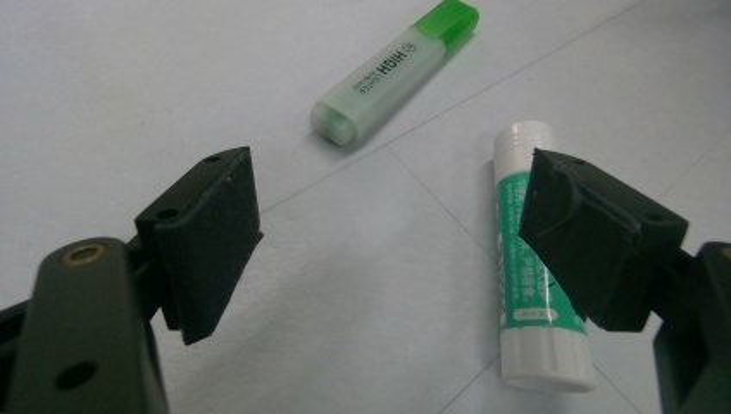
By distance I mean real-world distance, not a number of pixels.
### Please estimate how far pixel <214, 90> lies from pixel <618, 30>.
24.1 cm.

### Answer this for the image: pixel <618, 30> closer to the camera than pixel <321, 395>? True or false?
False.

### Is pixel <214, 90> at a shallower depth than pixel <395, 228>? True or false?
False.

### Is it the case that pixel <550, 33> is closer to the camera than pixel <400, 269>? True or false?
False.

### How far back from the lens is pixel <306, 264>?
13.7 cm.

